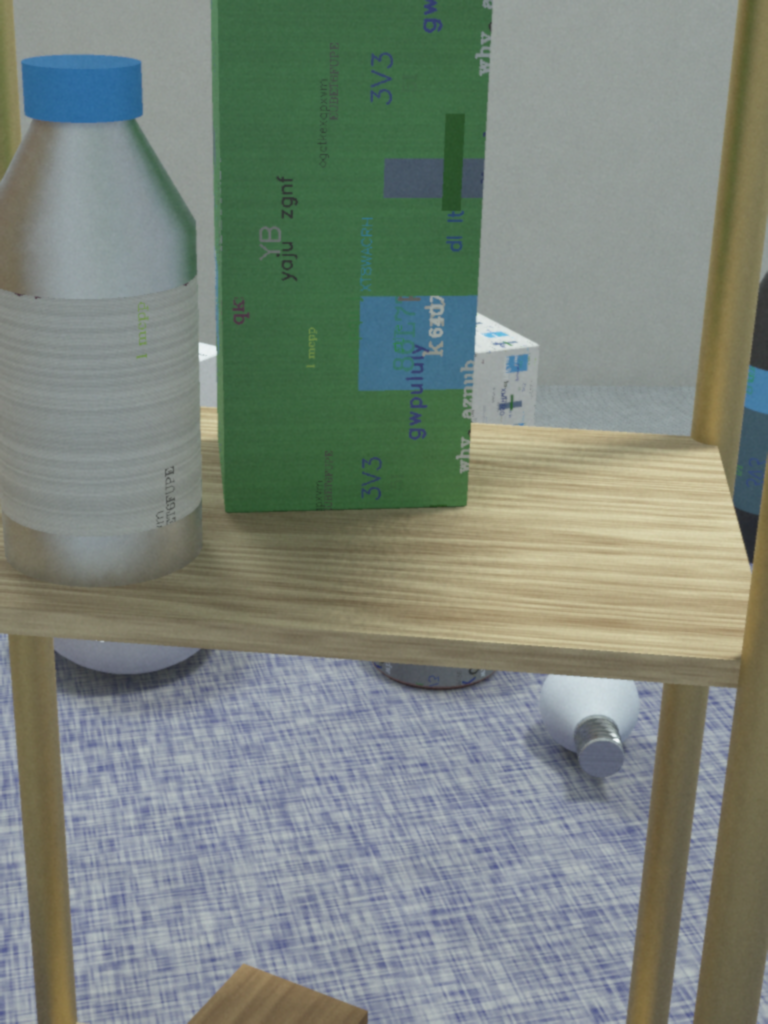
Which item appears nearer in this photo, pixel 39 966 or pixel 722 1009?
pixel 722 1009

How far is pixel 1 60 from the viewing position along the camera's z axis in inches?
20.18

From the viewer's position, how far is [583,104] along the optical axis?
13.249 feet

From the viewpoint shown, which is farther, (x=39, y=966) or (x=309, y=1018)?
(x=39, y=966)

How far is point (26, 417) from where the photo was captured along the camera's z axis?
0.403 meters

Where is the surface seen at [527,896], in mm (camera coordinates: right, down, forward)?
(72, 194, 780)

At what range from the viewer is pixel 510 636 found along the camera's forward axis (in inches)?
15.68

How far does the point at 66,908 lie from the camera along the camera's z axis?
64.9cm

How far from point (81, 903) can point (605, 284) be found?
3.639 meters

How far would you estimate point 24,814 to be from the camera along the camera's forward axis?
24.72 inches

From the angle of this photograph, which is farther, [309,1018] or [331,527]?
[309,1018]

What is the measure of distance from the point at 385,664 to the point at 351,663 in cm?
3.3

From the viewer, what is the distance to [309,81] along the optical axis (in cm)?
42.1

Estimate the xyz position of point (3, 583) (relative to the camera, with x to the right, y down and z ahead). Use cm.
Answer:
(-10.3, 1.9, 41.9)

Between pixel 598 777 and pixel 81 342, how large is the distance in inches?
21.09

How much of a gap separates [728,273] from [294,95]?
16.9cm

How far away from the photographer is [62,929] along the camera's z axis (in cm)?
65.0
